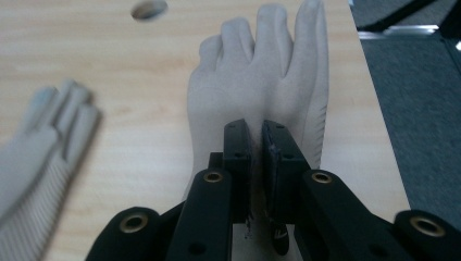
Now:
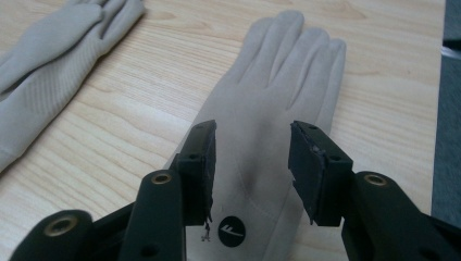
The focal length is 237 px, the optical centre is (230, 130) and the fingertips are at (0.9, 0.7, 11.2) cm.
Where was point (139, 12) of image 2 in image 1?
[95, 116]
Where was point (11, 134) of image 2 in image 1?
out of view
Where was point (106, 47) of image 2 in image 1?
[72, 165]
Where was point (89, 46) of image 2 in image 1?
[55, 172]
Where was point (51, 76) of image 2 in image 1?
[23, 219]
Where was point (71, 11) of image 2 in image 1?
[26, 146]
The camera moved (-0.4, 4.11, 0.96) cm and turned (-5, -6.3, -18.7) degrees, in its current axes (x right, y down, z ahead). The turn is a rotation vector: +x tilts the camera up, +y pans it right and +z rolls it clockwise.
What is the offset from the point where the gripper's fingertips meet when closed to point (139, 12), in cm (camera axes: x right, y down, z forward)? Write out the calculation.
Match in image 1: (95, 116)
Lens distortion: small
Corrected for the turn = (95, 116) rotated by (5, 6.3, 18.7) degrees = (140, 60)
Shift in y = 60 − 12 = 48 px
Pixels from centre = 60 − 130 = -70 px
Depth = (focal length × move down − pixels from centre × move ahead) / shift = (237 × 4.11 − (-70) × 0.96) / 48 = (974.07 − (-67.2)) / 48 = 1041.27 / 48 = 21.7 cm
Right of the camera = (x − centre x) × depth / focal length = (139 − 230) × 21.7 / 237 = -8.3 cm
Down from the camera = (y − centre y) × depth / focal length = (12 − 130) × 21.7 / 237 = -10.8 cm
Offset = (right, down, depth) − fingertips = (-8.3, -10.8, 21.7) − (0.9, 0.7, 11.2) = (-9.2, -11.5, 10.5) cm
Between the fingers? no
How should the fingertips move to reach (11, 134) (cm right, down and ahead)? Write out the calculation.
Match in image 1: out of view, so can't triangulate
Estimated depth ≈ 16.1 cm
Right of the camera = (x − centre x) × depth / focal length = (11 − 230) × 16.1 / 237 = -14.9 cm
Down from the camera = (y − centre y) × depth / focal length = (134 − 130) × 16.1 / 237 = 0.3 cm
Offset = (right, down, depth) − fingertips = (-14.9, 0.3, 16.1) − (0.9, 0.7, 11.2) = (-15.8, -0.4, 4.9) cm
Between the fingers? no
